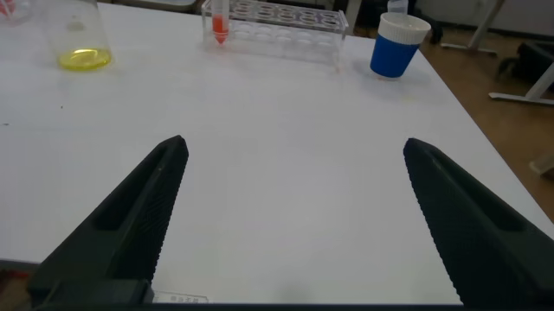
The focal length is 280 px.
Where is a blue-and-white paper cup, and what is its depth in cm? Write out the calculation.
Pixel: (402, 28)
Edge pixels: (375, 41), (415, 50)
Size in the image = √((415 − 375)² + (50 − 41)²) = 41 px
Physical size ≈ 6.3 cm
Distance = focal length × physical size / size in the image = 280 × 6.3 / 41 = 43.0 cm
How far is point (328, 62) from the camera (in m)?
0.511
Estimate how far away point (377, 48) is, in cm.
46.8
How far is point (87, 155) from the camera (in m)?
0.295
